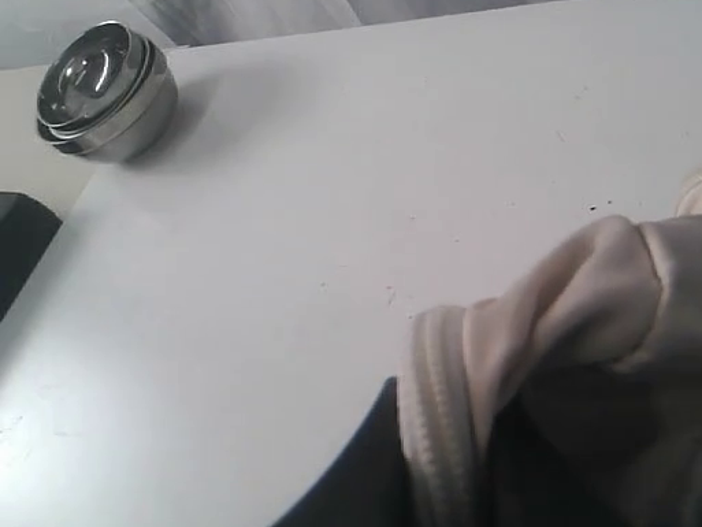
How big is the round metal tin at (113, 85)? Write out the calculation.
Real span ≈ 13.6 cm
Edges: (75, 157), (140, 35)
Span in the image = √((140 − 75)² + (157 − 35)²) = 138 px
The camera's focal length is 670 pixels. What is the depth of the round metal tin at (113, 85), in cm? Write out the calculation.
Distance from the camera = focal length × real span / span in the image = 670 × 13.6 / 138 = 66.0 cm
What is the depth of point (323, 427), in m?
0.439
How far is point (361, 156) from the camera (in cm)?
58.5
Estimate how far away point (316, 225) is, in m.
0.555
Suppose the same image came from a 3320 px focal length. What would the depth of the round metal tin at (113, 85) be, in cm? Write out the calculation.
Distance from the camera = focal length × real span / span in the image = 3320 × 13.6 / 138 = 327.2 cm
